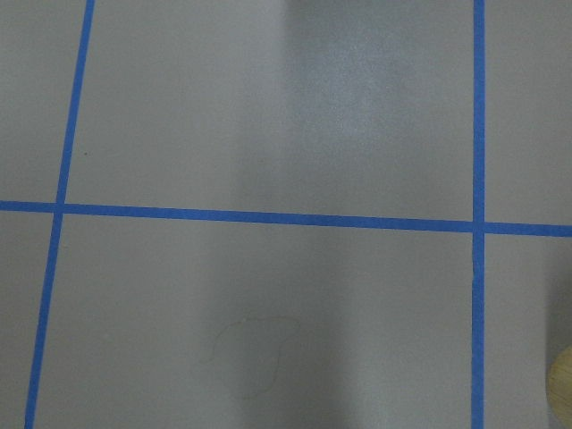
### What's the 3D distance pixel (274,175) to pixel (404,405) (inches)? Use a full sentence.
Between pixel (274,175) and pixel (404,405), the distance is 9.0 inches.

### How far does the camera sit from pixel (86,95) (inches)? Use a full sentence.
Pixel (86,95) has a depth from the camera of 16.7 inches.

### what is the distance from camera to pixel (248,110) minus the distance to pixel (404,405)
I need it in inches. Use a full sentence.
Subtracting the depth of pixel (404,405) from that of pixel (248,110) gives 2.1 inches.

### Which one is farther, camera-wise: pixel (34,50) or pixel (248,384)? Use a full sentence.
From the camera's viewpoint, the farther of pixel (34,50) and pixel (248,384) is pixel (34,50).

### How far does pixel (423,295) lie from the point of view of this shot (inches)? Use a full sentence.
The scene depth at pixel (423,295) is 14.1 inches.

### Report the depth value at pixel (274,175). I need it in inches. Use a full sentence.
The estimated depth of pixel (274,175) from the camera is 15.3 inches.

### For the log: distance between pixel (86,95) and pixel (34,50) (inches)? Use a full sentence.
Taking depth into account, pixel (86,95) and pixel (34,50) are 3.3 inches apart.

